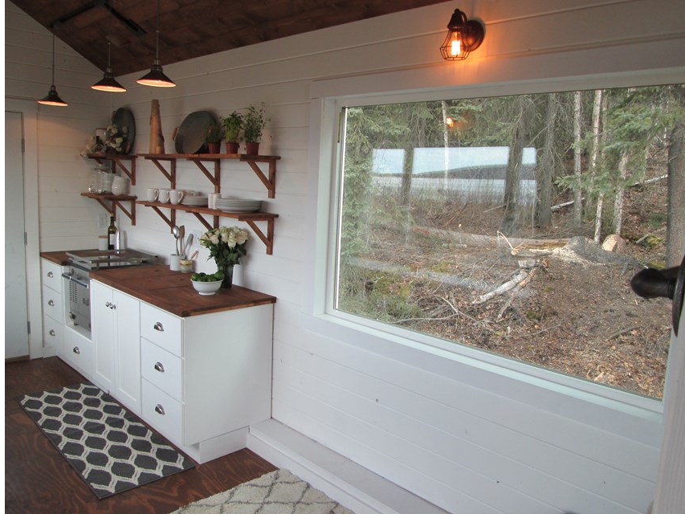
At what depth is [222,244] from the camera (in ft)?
11.1

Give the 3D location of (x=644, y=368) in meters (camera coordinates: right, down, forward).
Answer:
(1.08, 0.40, 1.89)

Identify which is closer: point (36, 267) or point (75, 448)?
point (75, 448)

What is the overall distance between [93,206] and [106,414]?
2.16m

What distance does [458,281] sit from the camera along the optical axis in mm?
2464

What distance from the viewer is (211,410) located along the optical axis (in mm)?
3051

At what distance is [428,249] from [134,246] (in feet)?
10.3

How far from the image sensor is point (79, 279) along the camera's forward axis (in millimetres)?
4126

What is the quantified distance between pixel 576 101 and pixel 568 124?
9 cm

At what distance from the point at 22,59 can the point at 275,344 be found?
3302 millimetres

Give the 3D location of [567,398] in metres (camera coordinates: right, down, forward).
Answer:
(0.84, 0.53, 1.97)

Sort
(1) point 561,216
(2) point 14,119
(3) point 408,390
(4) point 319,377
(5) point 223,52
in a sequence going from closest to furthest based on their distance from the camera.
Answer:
1. (1) point 561,216
2. (3) point 408,390
3. (4) point 319,377
4. (5) point 223,52
5. (2) point 14,119

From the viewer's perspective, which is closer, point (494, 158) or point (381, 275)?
point (494, 158)

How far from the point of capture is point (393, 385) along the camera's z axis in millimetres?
2595

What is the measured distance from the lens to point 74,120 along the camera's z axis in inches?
188

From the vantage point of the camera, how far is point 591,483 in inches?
76.0

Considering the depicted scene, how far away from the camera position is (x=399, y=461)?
8.58ft

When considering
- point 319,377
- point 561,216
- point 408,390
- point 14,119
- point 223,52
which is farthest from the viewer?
point 14,119

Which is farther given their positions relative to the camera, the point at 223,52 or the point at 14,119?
the point at 14,119

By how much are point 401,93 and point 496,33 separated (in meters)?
0.58

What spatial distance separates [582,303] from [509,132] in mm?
758

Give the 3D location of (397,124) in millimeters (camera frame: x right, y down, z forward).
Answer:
(275, -668, 2671)

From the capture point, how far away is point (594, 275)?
6.58 ft
